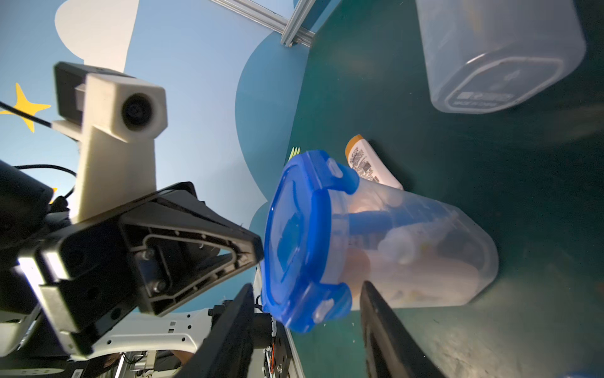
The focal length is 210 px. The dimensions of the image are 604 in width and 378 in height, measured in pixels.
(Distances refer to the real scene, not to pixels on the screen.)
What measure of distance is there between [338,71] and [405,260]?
16.67 inches

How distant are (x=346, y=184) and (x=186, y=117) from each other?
694 millimetres

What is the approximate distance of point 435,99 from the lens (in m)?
0.154

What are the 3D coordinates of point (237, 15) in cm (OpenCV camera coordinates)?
(-20.9, -47.5, 67.3)

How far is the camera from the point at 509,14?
0.113m

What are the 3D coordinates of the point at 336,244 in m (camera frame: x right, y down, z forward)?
(0.014, 0.027, 0.090)

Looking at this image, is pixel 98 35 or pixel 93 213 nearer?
pixel 93 213

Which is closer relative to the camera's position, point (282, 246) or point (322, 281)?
point (322, 281)

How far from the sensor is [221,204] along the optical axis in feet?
2.369

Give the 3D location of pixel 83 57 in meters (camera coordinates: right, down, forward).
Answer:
(-0.588, -0.296, 0.565)

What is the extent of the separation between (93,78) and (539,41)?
24.1cm

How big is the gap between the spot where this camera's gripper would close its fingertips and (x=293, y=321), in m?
0.010

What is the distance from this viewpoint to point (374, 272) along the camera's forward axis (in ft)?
0.347

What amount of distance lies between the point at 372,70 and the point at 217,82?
52.7 centimetres

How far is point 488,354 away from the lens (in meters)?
0.141

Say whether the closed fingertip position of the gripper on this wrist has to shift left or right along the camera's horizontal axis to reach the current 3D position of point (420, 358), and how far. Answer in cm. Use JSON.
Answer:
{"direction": "right", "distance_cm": 3.2}

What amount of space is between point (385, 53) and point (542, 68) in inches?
8.55

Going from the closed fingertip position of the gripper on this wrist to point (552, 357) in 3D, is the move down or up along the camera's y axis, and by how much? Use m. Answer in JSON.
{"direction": "down", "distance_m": 0.043}

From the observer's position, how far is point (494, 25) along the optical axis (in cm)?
11.9

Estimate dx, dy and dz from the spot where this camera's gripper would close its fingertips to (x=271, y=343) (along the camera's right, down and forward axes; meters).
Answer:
(-0.068, 0.289, 0.366)

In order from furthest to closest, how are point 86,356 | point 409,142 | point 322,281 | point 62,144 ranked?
point 62,144 → point 409,142 → point 86,356 → point 322,281

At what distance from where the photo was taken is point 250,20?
2.253ft

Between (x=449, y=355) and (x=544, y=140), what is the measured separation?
157 millimetres

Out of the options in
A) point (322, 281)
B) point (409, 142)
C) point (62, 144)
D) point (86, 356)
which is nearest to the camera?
point (322, 281)

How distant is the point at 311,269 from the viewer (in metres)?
0.088

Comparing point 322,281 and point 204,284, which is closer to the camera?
point 322,281

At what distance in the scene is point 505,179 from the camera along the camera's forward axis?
0.151 metres
